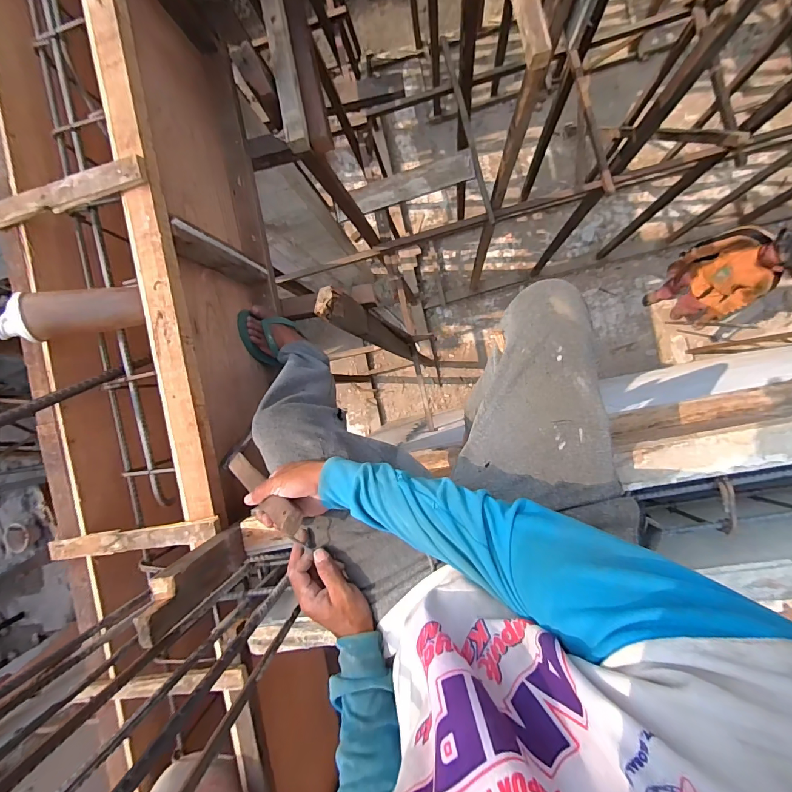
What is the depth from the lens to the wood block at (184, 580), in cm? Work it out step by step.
Edges: (135, 628), (241, 532)
Real size parallel to the image plane ≈ 20.5 cm
Size in pixels = √((241 - 135)² + (628 - 532)²) = 143 px
Focal length ≈ 390 px
Distance = focal length × real size / size in pixels = 390 × 20.5 / 143 = 55.9 cm
